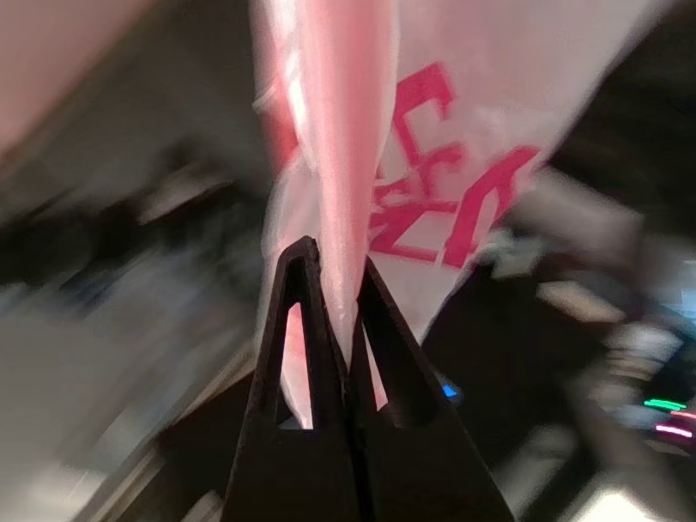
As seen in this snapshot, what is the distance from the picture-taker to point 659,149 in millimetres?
456

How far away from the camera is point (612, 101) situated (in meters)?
0.469

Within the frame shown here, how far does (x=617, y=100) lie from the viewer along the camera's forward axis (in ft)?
1.537

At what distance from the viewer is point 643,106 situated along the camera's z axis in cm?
46.5

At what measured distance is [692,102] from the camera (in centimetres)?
46.5
